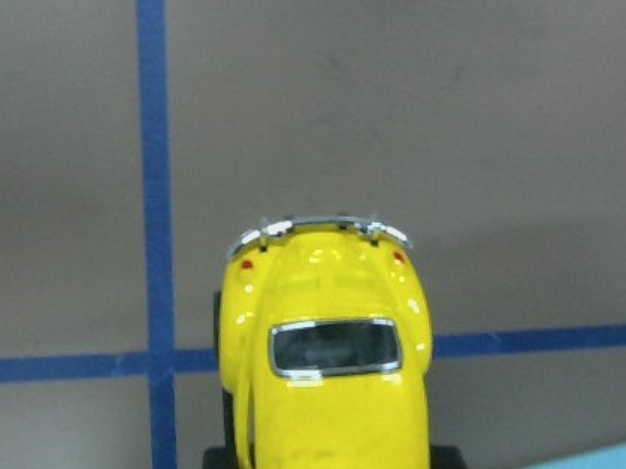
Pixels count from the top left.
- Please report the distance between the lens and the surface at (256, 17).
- About 25.2 cm from the camera.
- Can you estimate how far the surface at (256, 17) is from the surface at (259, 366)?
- ~15.2 cm
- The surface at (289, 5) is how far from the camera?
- The surface at (289, 5) sits about 25.3 cm away.
